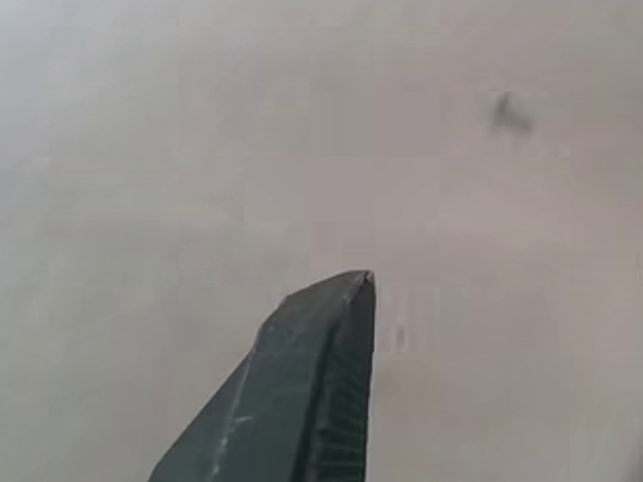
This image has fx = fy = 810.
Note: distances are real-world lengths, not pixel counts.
> how far between point x=509, y=94 and point x=216, y=411
The distance is about 3.6 in.
> Next: point x=216, y=411 or point x=176, y=47, which is closer to the camera?
Point x=216, y=411 is in front.
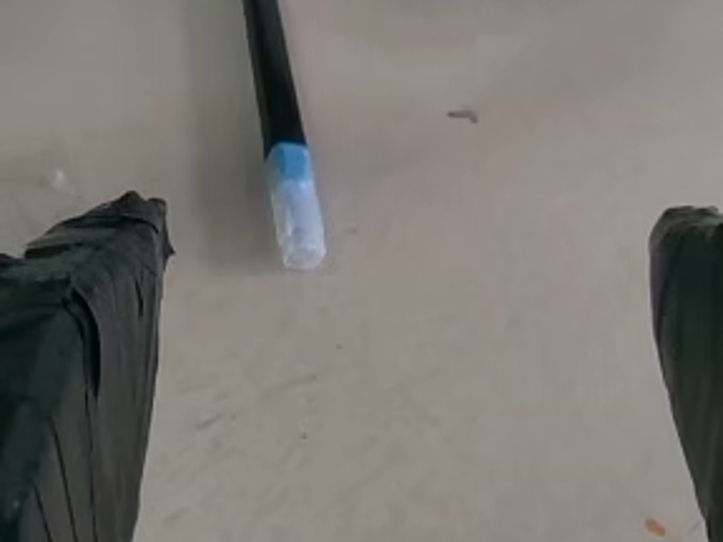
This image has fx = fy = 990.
> how far between point x=69, y=510 and the pen seen at x=267, y=71
The distance is about 7.5 in.
> Next: the pen seen at x=267, y=71 or point x=69, y=510, which is closer to the camera?
Point x=69, y=510 is in front.
